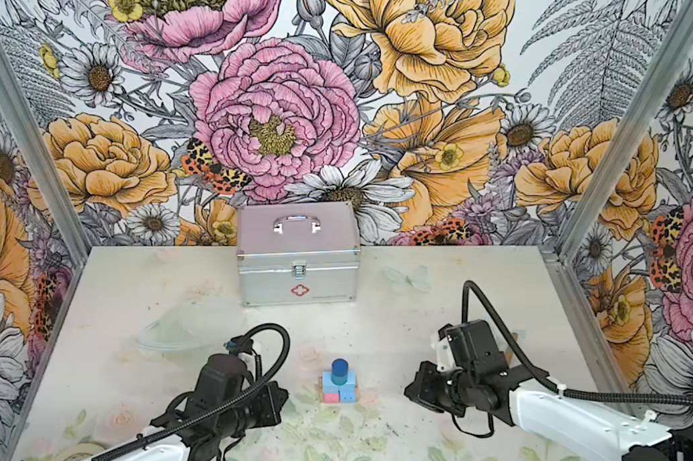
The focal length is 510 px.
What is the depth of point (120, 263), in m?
1.20
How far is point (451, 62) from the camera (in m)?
0.93
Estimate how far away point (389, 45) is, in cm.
90.5
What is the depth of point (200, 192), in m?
1.14
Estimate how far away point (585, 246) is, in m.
1.22
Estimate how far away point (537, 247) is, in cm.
126.8
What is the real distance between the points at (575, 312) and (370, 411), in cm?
55.7
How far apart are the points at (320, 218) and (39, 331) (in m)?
0.64
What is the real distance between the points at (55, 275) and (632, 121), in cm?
124.8
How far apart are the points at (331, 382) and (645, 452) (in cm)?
53.7
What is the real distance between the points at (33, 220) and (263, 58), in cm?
57.0
